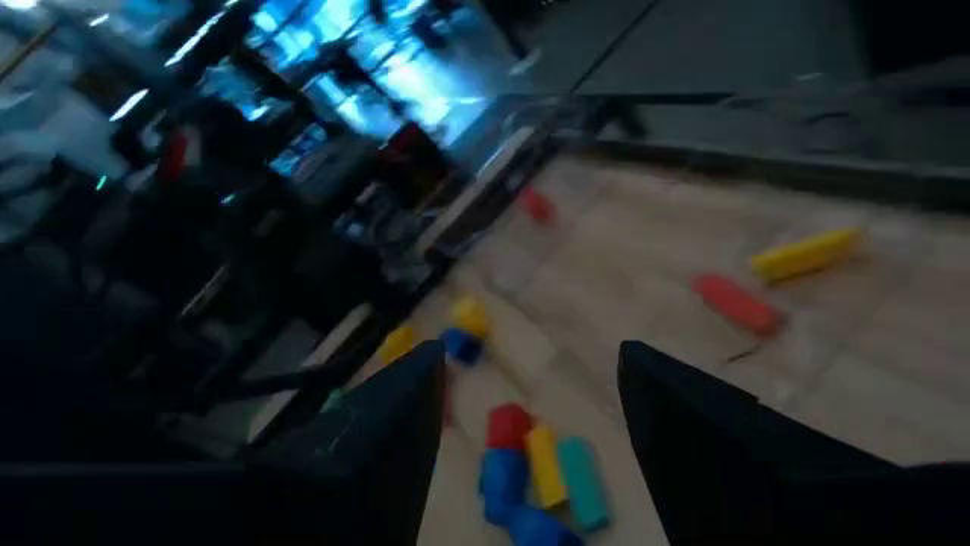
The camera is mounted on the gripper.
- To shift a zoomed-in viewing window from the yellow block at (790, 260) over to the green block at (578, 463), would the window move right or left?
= left
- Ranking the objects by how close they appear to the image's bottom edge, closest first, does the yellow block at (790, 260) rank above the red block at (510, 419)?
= no
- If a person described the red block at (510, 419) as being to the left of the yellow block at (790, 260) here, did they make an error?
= no
